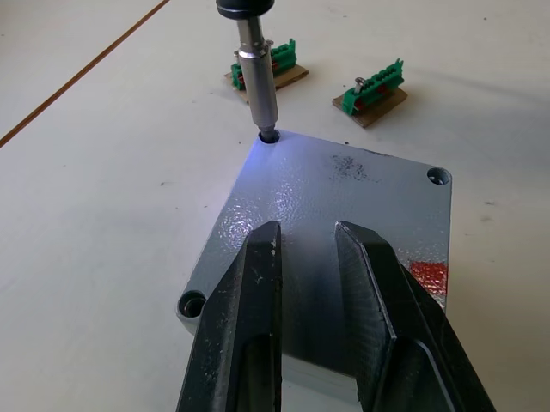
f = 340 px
The image puts the lid at pixel (331, 202) at a depth of eleven centimetres.
The nearer to the camera, of the spot at pixel (426, 205) and the spot at pixel (178, 161), is the spot at pixel (426, 205).
Of the spot at pixel (323, 15) and the spot at pixel (328, 312), the shallower in depth is the spot at pixel (328, 312).
Of the spot at pixel (369, 136) and the spot at pixel (274, 113), the one sitting further away is the spot at pixel (369, 136).
The depth of the spot at pixel (424, 147) is twenty centimetres.
The vector from the lid at pixel (331, 202) to the spot at pixel (274, 113) has a length of four centimetres.
